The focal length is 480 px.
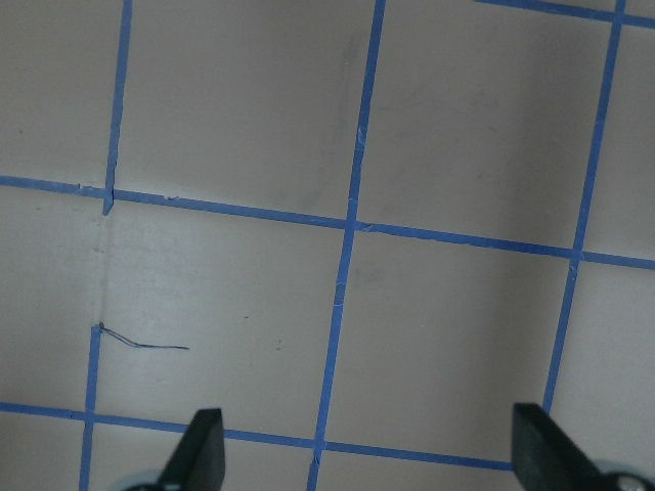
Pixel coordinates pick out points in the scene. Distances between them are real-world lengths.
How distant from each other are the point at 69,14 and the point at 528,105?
0.47 m

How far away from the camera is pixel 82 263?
49.1cm

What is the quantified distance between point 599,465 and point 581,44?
0.45 metres

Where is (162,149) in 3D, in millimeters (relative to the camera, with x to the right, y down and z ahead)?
(-169, -97, 480)

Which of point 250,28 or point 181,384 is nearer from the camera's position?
point 250,28

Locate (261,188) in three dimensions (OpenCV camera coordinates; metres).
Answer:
(-0.070, -0.058, 0.486)

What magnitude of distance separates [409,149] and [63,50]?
357 mm

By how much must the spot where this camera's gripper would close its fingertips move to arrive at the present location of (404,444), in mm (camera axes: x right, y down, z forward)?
(70, 159, 358)

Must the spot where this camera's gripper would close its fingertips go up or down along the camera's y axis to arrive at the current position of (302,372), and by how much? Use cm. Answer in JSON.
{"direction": "down", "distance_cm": 7.8}

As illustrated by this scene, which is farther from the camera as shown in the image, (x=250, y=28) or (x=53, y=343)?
(x=53, y=343)

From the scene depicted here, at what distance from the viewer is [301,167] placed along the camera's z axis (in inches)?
19.05

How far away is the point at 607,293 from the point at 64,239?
0.57m

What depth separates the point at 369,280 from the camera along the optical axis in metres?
0.50

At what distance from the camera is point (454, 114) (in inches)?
18.93

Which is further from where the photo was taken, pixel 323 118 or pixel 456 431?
pixel 456 431

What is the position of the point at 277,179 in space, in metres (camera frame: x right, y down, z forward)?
(-0.053, -0.067, 0.485)

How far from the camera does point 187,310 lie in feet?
1.64

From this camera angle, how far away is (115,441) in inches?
20.17

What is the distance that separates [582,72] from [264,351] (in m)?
0.43

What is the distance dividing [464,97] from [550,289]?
0.722 ft

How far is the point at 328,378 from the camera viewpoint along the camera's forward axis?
50.9 centimetres

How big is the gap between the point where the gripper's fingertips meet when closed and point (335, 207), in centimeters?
34.3

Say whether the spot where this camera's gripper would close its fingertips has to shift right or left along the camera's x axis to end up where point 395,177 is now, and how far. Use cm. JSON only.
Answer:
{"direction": "right", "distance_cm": 5.6}

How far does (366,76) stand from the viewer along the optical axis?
47.5cm

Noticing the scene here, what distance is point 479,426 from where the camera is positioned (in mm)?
517
